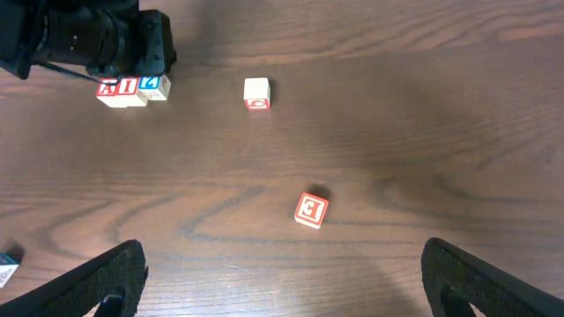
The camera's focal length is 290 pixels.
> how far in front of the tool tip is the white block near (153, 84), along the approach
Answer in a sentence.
Along the gripper's pointing direction, the white block near (153, 84) lies ahead of the fingertips by 0.32 m.
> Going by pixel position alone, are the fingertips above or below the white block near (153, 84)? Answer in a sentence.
In the image, the fingertips are below the white block near (153, 84).
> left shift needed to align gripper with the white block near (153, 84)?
Yes
